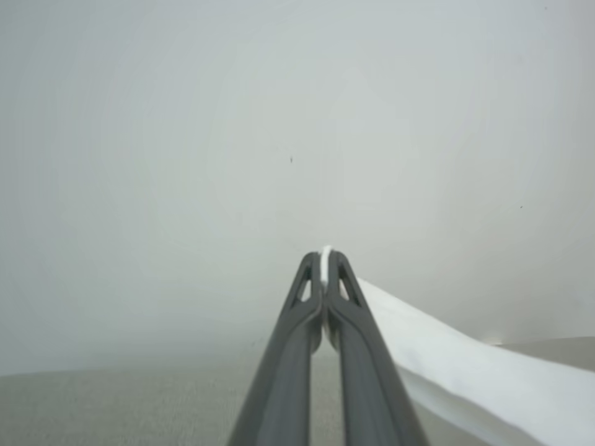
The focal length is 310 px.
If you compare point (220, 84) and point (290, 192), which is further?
point (290, 192)

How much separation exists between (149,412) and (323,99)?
0.384 meters

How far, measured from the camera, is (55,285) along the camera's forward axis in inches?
16.71

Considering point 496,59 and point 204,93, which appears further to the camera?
point 496,59

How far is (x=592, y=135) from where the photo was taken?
1.584ft

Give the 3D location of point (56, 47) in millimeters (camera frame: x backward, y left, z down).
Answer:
(-347, 276, -201)

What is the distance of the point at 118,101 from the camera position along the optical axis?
0.369 meters

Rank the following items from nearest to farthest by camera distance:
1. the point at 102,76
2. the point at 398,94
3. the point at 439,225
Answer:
1. the point at 102,76
2. the point at 398,94
3. the point at 439,225

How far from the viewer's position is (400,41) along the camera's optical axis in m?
0.397

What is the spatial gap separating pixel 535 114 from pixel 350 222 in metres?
0.342

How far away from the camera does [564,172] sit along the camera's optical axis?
493 millimetres

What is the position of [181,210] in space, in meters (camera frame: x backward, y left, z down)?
(-0.411, 0.152, -0.016)

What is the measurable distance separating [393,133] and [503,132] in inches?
7.30

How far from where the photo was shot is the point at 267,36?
36.7cm

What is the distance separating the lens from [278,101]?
1.280 feet

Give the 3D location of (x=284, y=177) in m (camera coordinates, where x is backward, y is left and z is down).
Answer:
(-0.419, 0.018, -0.062)

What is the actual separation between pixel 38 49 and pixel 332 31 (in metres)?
0.344

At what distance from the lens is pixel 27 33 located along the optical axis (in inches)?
13.37

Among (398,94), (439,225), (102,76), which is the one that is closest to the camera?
(102,76)

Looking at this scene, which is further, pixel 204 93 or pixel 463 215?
pixel 463 215

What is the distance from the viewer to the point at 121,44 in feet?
1.153

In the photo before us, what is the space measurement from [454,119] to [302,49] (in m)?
0.242

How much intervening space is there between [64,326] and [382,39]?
0.591 m
